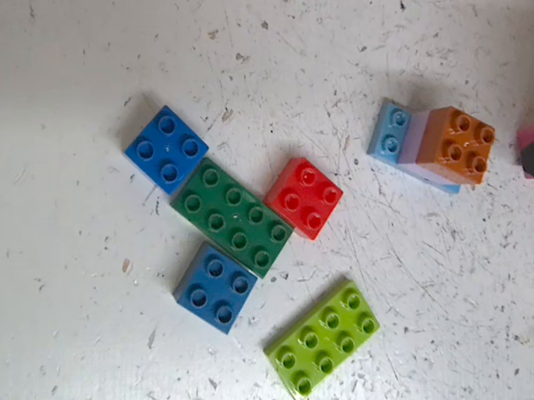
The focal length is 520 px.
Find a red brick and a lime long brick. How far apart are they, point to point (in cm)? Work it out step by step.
Red brick: at (302, 199), depth ≈ 28.5 cm
Lime long brick: at (321, 336), depth ≈ 29.3 cm
Gap in the image plane ≈ 7.4 cm
Depth gap = 29.3 − 28.5 = 0.8 cm
Total distance = √(gap in the image plane² + depth gap²) = √(7.4² + 0.8²) = 7.4 cm
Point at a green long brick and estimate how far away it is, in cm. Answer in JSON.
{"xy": [232, 220], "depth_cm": 28.2}
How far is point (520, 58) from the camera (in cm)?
35.6
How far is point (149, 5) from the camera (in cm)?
28.7
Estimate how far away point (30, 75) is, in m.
0.27
